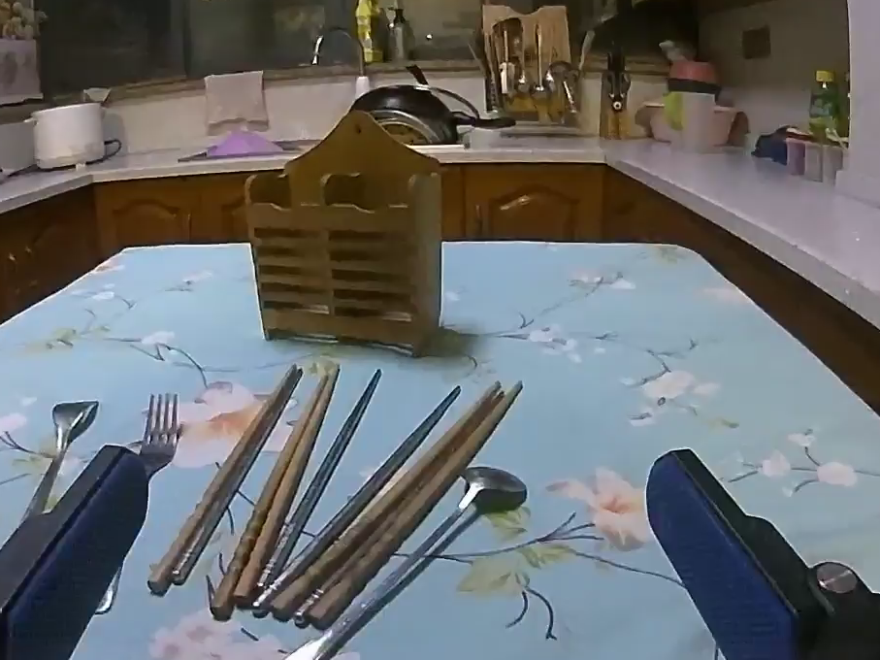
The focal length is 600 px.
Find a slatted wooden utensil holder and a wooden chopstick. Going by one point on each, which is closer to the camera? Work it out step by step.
Slatted wooden utensil holder: at (346, 222), depth ≈ 45.6 cm
Wooden chopstick: at (358, 573), depth ≈ 24.5 cm
Compare the depths: 24.5 < 45.6
Answer: wooden chopstick
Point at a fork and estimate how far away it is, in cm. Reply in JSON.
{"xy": [158, 445], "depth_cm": 34.6}
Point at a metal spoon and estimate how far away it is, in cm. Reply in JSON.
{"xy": [492, 490], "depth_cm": 29.8}
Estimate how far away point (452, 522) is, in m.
0.276
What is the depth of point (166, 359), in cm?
46.7
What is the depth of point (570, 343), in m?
0.465
